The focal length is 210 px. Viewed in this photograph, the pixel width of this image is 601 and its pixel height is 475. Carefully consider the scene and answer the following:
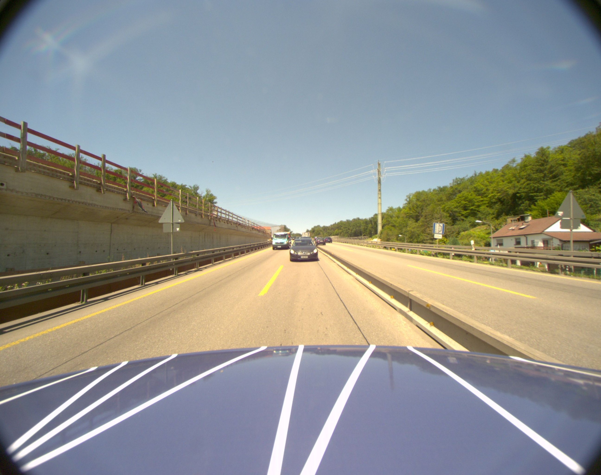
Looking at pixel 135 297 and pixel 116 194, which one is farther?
pixel 116 194

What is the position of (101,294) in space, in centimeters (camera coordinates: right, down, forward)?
(-640, 176, 676)

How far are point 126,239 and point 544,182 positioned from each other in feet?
244

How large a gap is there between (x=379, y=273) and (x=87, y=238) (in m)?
13.7

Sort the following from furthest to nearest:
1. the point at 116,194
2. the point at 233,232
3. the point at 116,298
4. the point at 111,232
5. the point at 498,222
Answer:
1. the point at 498,222
2. the point at 233,232
3. the point at 111,232
4. the point at 116,194
5. the point at 116,298

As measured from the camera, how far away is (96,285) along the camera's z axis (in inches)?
220

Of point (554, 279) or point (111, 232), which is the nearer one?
point (554, 279)

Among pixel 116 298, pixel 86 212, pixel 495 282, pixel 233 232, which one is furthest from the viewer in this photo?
pixel 233 232

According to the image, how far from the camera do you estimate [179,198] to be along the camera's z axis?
50.8 ft

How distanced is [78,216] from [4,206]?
90.3 inches

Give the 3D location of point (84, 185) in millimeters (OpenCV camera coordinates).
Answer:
(-9058, -2269, 8797)

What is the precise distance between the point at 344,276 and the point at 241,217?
26510 millimetres

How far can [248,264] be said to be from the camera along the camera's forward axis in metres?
13.6

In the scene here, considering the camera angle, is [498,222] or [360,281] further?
[498,222]

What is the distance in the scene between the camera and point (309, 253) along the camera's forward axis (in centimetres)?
1341

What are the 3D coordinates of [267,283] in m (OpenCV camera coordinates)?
(-1.26, 1.60, 7.68)

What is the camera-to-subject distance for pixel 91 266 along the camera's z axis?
1018 centimetres

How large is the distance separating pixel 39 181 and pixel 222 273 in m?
7.06

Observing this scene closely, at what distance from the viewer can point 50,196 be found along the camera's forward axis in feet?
25.0

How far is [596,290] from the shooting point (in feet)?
20.2

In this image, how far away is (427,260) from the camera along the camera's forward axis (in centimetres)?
1394

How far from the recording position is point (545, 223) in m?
34.4

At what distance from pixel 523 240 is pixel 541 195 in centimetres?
2569
